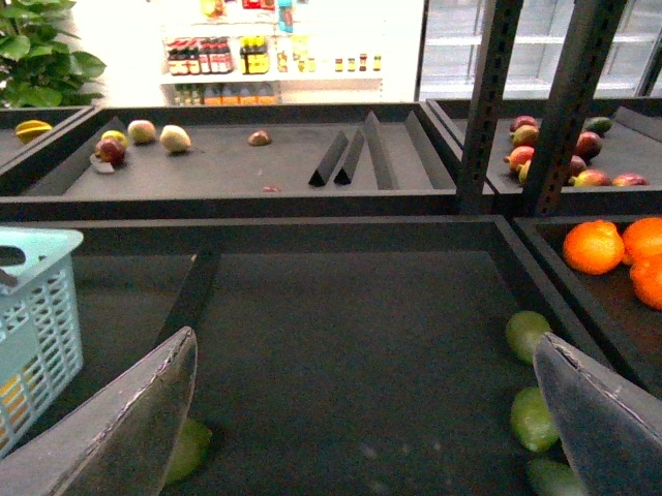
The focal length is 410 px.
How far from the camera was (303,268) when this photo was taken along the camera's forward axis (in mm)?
805

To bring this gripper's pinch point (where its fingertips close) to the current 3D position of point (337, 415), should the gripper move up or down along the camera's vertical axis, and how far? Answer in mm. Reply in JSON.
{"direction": "down", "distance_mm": 191}

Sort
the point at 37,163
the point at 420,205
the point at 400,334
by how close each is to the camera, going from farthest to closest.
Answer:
the point at 37,163, the point at 420,205, the point at 400,334

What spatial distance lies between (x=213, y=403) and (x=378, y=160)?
2.751ft

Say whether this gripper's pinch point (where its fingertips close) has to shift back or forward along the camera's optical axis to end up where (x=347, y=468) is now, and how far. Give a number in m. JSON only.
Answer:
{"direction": "forward", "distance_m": 0.377}

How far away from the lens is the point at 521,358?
588mm

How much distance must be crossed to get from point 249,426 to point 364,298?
0.986 ft

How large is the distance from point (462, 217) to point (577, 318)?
0.976 feet

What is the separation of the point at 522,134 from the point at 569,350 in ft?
4.328

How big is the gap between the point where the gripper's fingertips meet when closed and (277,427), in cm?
47.1

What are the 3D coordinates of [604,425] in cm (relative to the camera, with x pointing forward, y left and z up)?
(7.8, -5.3, -3.3)

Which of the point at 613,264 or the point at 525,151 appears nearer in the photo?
the point at 613,264

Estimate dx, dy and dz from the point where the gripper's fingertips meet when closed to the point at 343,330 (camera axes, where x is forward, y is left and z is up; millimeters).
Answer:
(565, -13, -103)

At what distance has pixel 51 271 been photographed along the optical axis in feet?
1.570

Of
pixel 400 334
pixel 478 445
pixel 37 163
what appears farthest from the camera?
pixel 37 163

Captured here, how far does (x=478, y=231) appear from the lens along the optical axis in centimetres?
82.5

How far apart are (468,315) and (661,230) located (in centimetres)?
39.1

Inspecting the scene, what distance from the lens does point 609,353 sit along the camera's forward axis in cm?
53.7

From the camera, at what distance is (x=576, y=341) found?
54.9 centimetres

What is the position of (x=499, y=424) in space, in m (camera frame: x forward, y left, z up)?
(0.523, -0.215, -0.220)

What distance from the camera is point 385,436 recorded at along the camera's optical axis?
51.2cm

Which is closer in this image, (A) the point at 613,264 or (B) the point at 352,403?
(B) the point at 352,403

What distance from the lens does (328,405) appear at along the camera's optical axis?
21.61 inches

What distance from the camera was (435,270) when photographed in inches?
31.37

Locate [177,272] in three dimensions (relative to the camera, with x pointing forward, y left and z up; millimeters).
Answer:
(797, 298, -38)

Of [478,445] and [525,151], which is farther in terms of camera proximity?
[525,151]

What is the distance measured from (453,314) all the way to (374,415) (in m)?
0.243
